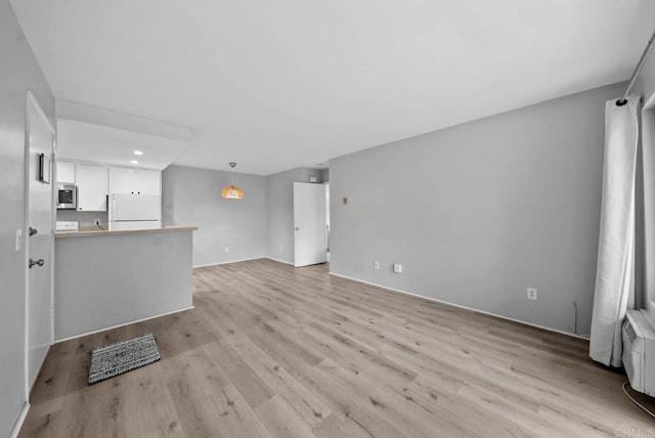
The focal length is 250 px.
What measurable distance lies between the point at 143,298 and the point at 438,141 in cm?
444

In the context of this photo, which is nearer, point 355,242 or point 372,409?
point 372,409

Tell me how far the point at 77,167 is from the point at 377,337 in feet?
19.1

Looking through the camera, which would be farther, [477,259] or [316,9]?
[477,259]

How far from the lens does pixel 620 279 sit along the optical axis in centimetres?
204

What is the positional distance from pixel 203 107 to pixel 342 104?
1583 millimetres

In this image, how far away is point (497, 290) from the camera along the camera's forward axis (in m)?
3.04

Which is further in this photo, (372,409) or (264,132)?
(264,132)

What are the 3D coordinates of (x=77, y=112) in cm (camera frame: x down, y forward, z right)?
(-117, 272, -275)

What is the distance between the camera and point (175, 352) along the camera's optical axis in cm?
233

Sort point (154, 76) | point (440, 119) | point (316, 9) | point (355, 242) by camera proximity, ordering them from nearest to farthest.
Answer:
1. point (316, 9)
2. point (154, 76)
3. point (440, 119)
4. point (355, 242)

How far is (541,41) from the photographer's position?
1.77 m

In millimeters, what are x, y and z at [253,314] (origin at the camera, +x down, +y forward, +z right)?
(1233, 3189, -956)

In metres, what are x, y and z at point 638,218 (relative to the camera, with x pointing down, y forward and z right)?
(0.00, 2.12, 2.66)

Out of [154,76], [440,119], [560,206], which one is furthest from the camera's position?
[440,119]

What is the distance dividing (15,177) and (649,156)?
178 inches

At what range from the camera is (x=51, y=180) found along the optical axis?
2461 mm

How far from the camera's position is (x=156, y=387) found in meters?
1.85

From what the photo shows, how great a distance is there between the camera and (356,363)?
2125mm

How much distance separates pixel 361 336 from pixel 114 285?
2.89m

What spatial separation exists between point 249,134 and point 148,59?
70.5 inches

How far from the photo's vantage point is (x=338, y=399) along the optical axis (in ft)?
5.61

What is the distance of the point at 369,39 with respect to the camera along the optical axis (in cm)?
174
